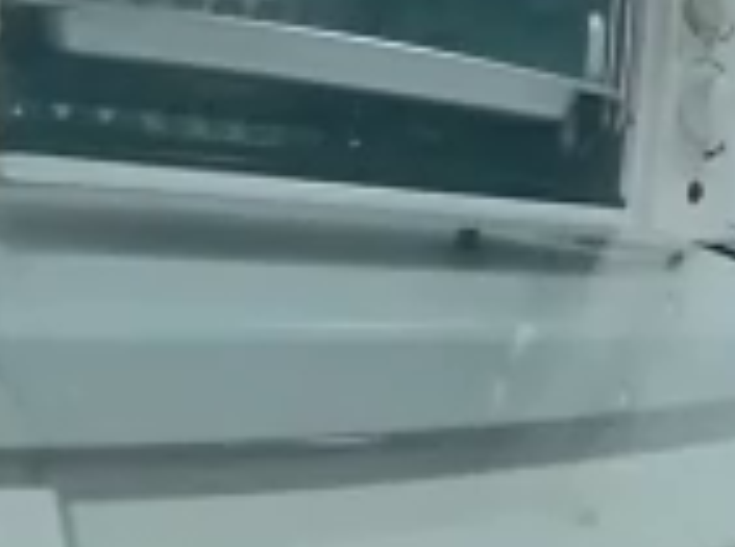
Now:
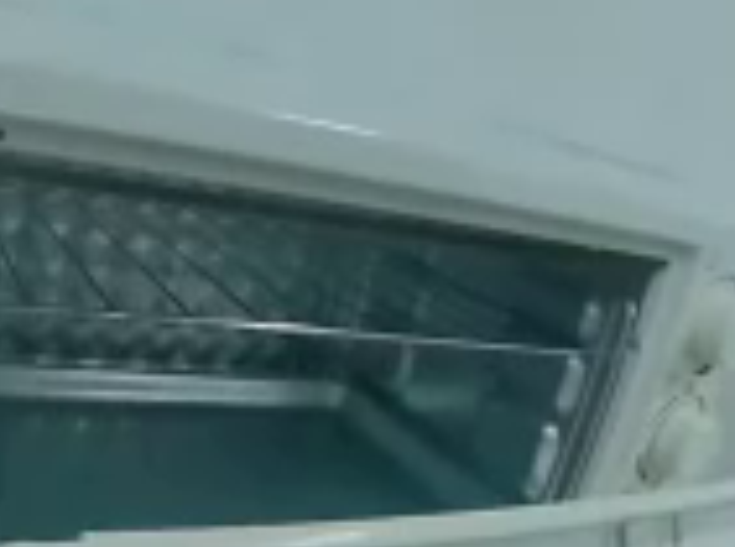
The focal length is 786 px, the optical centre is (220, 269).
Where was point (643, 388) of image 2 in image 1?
out of view
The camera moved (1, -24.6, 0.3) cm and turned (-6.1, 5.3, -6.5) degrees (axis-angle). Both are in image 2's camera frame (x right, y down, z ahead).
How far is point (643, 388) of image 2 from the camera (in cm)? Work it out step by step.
Same point in image 1: out of view, so can't triangulate
Depth by eye ≈ 35.7 cm
